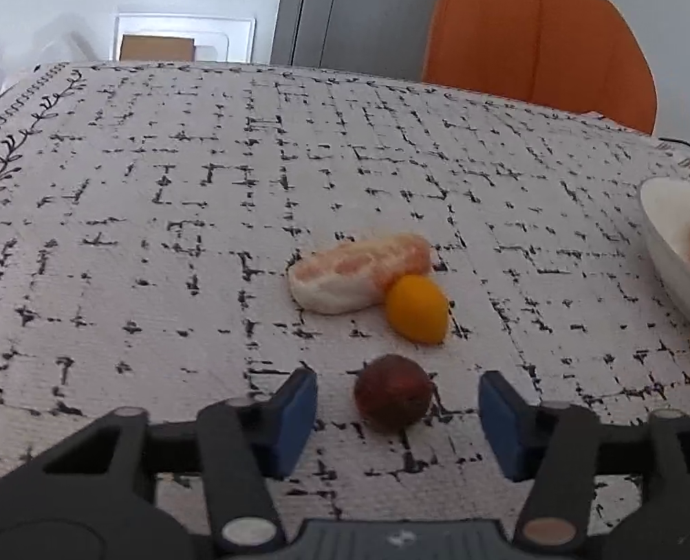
- I'd like to know which is nearer the camera: pixel x=421, y=335 or pixel x=414, y=206.
- pixel x=421, y=335
- I need to know: is pixel x=58, y=134 nearer the camera than pixel x=659, y=350 is?
- no
- Depth reading at pixel x=7, y=406? [millimeters] A rough figure will do.
- about 140 millimetres
- Which one is closer up, pixel x=434, y=405 or pixel x=291, y=62?
- pixel x=434, y=405
- What is the distance between pixel x=434, y=405 and pixel x=291, y=62, measured point to point? [millimeters] A rough figure will do.
- about 1605 millimetres
